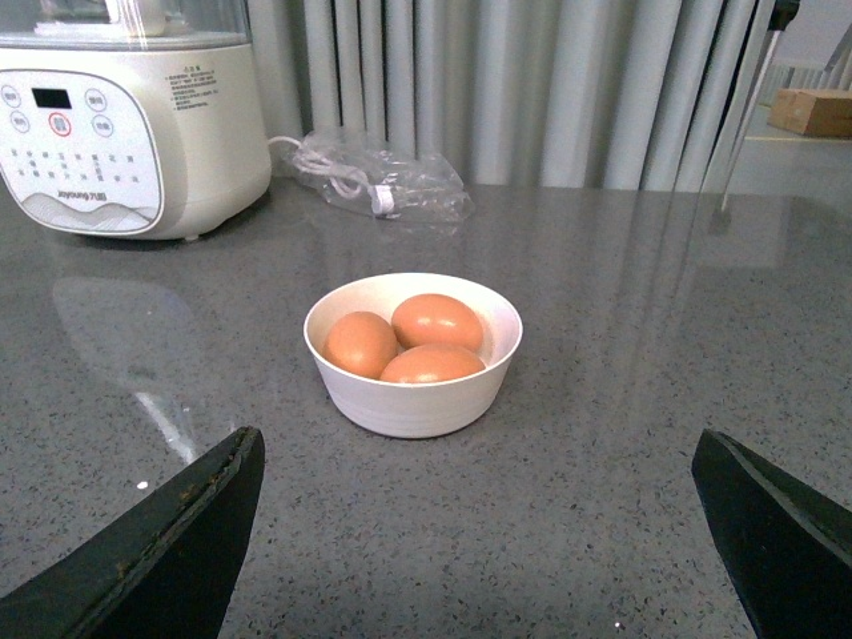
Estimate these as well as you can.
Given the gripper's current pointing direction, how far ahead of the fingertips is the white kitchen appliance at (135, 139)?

14.4 in

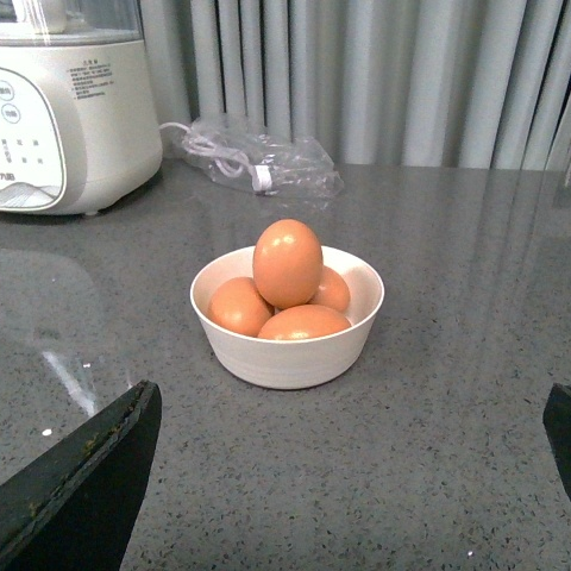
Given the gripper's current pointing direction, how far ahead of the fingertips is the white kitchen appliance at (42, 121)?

14.4 in

